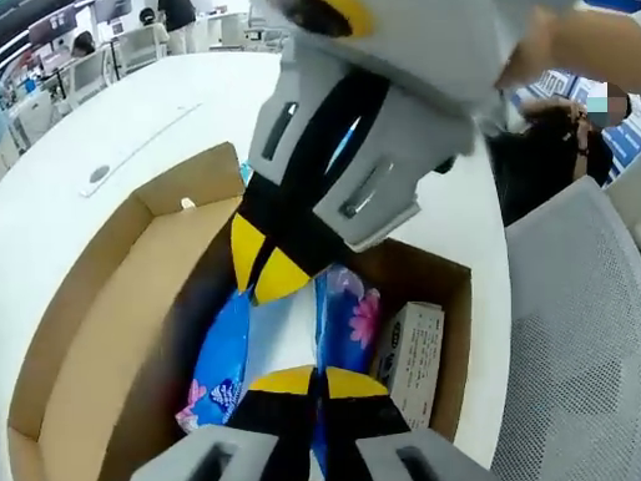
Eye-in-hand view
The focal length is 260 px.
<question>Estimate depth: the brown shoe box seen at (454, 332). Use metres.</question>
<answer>Around 0.137 m.</answer>
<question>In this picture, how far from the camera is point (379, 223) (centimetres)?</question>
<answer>Around 9.3 cm.</answer>
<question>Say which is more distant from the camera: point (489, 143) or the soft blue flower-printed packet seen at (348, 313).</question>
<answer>Point (489, 143).</answer>
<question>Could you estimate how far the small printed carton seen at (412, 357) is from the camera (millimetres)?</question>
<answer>Around 136 mm.</answer>
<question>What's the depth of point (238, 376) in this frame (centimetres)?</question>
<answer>Around 11.3 cm.</answer>
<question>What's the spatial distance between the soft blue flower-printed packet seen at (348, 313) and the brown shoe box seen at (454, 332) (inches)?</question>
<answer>Around 2.6 in.</answer>
